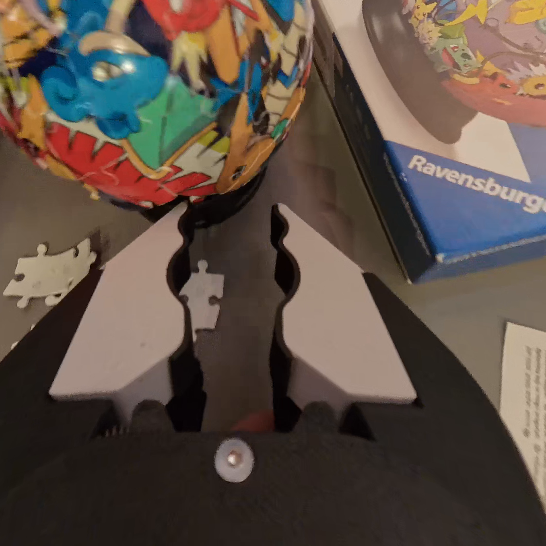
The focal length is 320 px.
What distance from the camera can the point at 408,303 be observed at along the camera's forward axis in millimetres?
167

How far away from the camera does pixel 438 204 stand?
4.58 inches

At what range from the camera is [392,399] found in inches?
2.72

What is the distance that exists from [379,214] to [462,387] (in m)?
0.119

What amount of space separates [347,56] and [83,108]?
0.372 feet

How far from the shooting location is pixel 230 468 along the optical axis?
5.7 cm

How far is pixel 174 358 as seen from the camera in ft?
0.228

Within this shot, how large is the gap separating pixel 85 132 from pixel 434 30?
0.139 metres

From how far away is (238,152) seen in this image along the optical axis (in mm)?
97

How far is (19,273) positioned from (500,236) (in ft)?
0.776

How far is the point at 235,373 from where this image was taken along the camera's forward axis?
164 millimetres

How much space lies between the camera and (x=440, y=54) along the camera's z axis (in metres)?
0.126

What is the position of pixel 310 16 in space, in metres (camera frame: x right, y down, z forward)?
(0.011, -0.082, 0.097)

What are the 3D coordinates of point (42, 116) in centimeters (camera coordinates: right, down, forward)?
(-6.2, -4.2, 7.5)

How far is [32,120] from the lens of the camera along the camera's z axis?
7.6cm

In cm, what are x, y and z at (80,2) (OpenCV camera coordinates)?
(-4.4, -6.2, 6.2)
